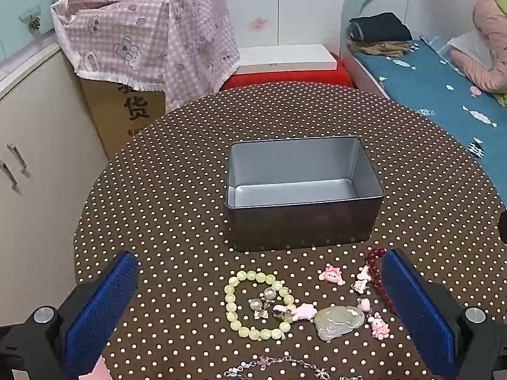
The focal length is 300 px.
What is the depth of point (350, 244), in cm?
30.0
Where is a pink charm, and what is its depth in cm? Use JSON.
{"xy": [332, 275], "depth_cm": 27.0}
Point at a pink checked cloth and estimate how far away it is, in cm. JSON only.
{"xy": [158, 35], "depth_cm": 87.6}
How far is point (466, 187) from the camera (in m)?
0.346
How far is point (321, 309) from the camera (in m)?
0.248
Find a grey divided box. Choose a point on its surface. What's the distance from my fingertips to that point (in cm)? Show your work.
Where the fingertips would meet: pixel (262, 247), depth: about 13.1 cm
Grey divided box: pixel (292, 192), depth: about 35.3 cm
Ahead = object depth - fingertip depth = 35.3 - 13.1 = 22.2 cm
Right of the fingertips: about 3.5 cm
Down from the fingertips: about -0.7 cm
Total distance = sqrt(ahead^2 + right^2 + down^2) = sqrt(22.2^2 + 3.5^2 + (-0.7)^2) = 22.5 cm
